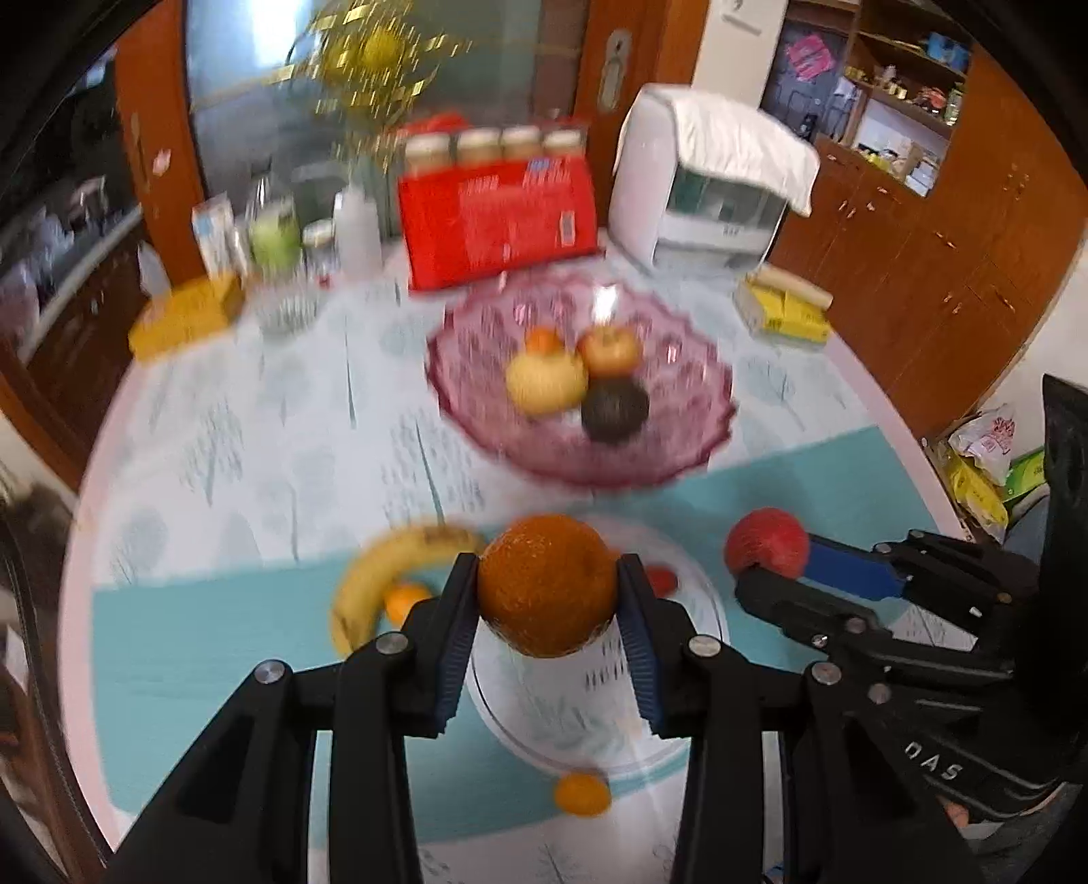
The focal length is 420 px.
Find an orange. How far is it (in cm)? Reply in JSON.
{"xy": [546, 583], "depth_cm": 10.0}
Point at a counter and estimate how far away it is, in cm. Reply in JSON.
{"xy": [205, 647], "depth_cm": 23.0}
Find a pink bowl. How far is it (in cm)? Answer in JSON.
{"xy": [708, 381], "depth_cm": 37.1}
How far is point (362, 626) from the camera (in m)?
0.247
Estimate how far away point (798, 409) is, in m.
0.450
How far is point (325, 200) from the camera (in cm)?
46.5
